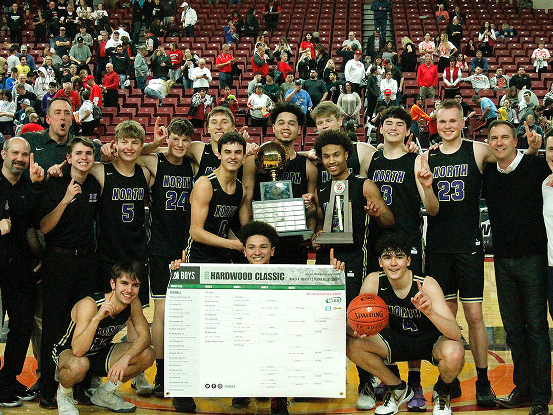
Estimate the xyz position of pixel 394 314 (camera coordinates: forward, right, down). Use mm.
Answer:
(4862, 836, 763)

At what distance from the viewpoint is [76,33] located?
786 inches

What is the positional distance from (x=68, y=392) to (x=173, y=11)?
59.0 feet

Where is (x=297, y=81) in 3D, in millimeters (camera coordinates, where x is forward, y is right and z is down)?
(14968, 450, -2768)

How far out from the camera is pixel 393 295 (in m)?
4.81

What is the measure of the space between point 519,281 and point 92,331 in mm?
3039

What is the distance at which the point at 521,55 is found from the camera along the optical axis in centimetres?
1896

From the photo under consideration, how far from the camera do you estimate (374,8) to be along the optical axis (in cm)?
2033

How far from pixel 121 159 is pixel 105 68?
13.2 m

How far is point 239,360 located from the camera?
185 inches

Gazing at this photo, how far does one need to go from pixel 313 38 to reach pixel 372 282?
14853 millimetres

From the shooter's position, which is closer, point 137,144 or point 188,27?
point 137,144

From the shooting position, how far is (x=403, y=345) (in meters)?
4.85

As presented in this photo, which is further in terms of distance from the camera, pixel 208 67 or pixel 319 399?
pixel 208 67

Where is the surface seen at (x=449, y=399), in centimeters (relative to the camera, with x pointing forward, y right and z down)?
(492, 125, 138)

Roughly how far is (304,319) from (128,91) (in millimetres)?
13552

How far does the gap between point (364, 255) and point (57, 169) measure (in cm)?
234

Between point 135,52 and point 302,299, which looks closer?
point 302,299

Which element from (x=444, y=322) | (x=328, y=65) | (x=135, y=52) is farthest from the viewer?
(x=135, y=52)

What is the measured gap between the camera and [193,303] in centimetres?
472

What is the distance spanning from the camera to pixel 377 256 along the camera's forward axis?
523 cm

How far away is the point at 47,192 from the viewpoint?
16.5ft

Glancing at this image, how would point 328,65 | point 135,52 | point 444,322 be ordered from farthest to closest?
point 135,52 > point 328,65 > point 444,322
